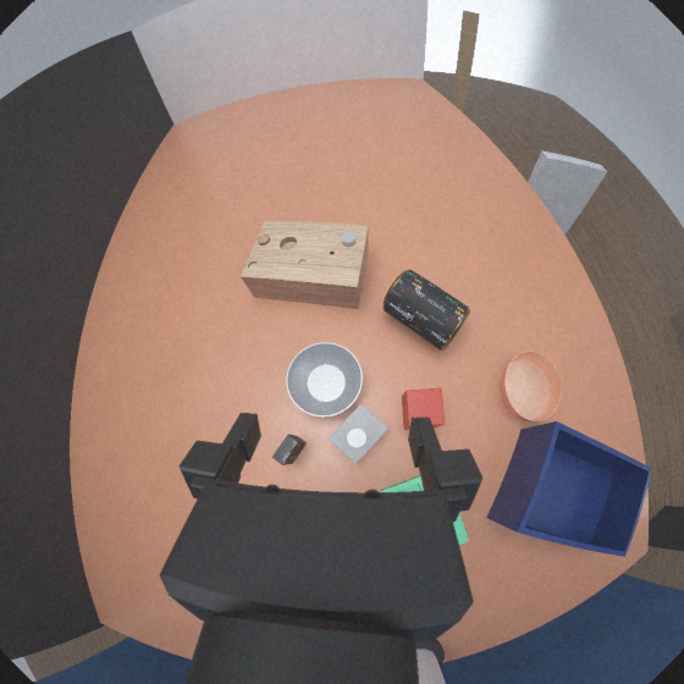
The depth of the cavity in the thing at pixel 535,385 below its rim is 3 cm.
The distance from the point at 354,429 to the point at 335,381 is 8 cm.
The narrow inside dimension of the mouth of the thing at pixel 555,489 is 13 cm.
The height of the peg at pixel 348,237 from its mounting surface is 1 cm.
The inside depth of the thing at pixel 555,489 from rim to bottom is 9 cm.
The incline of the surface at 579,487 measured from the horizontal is 0 deg.
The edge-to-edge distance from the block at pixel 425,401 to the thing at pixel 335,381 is 6 cm.
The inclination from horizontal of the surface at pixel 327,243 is 0 deg.
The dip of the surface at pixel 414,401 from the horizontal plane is 1 deg.
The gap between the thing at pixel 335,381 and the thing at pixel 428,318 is 8 cm.
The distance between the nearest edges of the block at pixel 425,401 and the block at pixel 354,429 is 2 cm.
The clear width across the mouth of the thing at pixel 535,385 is 10 cm.
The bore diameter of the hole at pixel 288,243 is 3 cm.
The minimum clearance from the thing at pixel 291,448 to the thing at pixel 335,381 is 3 cm.
